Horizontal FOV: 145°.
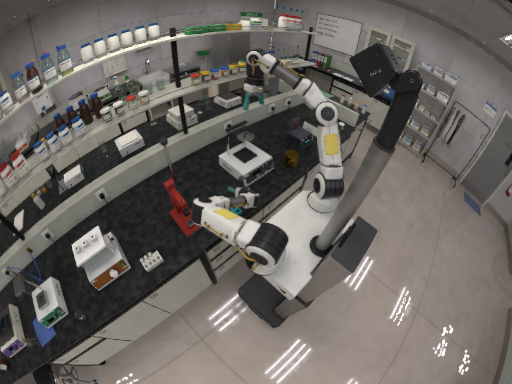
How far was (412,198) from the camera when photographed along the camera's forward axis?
2.572 m

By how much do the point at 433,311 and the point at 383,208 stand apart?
1.571 m

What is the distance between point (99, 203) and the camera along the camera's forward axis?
1142 mm

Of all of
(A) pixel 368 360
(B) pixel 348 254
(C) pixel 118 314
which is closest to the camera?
(B) pixel 348 254

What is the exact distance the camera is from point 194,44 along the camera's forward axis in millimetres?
3487

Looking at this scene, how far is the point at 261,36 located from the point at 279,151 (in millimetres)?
4915

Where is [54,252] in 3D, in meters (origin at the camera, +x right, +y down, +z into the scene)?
(-1.423, 0.427, 0.877)

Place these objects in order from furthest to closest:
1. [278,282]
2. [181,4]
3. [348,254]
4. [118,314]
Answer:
[181,4] → [118,314] → [278,282] → [348,254]

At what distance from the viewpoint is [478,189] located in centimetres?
261.2

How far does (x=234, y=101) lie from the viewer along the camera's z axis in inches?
83.02

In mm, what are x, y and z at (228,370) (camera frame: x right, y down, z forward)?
(-226, 1467, 1201)

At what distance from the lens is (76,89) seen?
2.275 meters

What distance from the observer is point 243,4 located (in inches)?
135.45

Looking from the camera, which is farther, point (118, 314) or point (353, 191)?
point (118, 314)

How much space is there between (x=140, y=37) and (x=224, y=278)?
6.526ft

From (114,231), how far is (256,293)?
1135 millimetres

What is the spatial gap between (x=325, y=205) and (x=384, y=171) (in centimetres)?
290.9

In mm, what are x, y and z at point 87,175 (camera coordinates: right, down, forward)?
(-1496, -146, 1361)

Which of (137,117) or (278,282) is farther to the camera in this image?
(137,117)

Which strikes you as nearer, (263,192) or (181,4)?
(263,192)

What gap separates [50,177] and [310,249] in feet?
13.188

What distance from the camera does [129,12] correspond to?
2.071 metres

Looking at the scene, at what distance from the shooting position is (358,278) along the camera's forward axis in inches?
70.31
